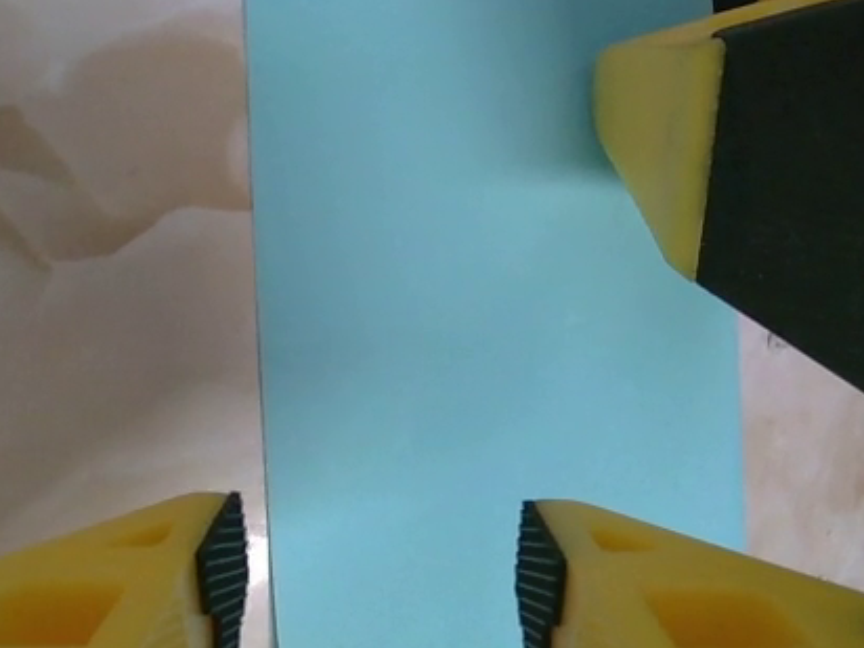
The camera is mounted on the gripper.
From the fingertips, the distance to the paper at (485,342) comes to 0.056m.
